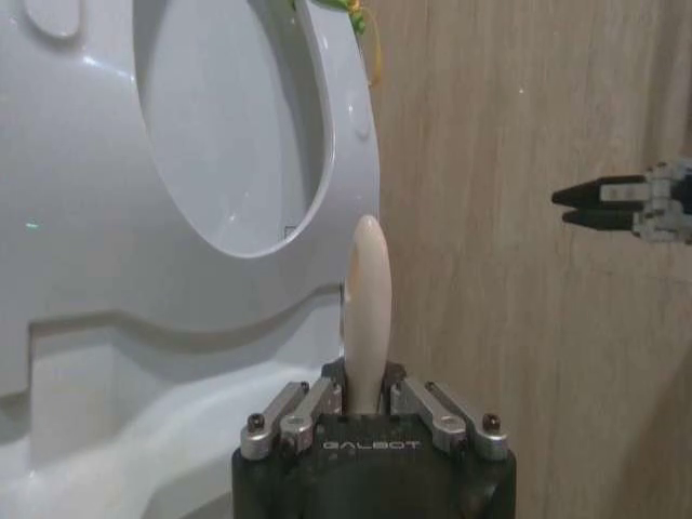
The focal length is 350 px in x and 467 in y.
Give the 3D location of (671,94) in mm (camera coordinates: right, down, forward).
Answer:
(477, -188, 521)

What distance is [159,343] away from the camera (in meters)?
0.324

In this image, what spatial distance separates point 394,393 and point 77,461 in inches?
10.66

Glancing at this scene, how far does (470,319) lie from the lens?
2.336 feet

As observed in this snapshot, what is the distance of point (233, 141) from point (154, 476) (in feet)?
0.867

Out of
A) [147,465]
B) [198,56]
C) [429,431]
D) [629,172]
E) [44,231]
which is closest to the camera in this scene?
[429,431]

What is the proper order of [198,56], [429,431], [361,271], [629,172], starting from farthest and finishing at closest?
[629,172] → [198,56] → [361,271] → [429,431]

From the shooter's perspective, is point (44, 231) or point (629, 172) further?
point (629, 172)

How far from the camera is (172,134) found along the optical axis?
0.352m

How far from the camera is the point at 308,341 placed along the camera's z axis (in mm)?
453

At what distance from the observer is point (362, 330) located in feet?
0.562

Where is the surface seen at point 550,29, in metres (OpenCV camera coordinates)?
(0.349, -0.306, 0.611)

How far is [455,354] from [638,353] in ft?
0.984

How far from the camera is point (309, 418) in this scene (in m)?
0.129

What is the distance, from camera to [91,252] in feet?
0.843

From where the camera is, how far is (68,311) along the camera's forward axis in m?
0.260

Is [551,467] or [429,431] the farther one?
[551,467]

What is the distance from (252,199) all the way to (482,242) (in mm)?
469

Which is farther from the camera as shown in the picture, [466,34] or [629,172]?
[466,34]

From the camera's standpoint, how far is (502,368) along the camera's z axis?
677 mm

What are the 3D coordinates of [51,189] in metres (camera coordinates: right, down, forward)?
(-0.200, -0.037, 0.233)

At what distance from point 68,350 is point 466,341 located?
25.29 inches

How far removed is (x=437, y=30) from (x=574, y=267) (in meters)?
0.443
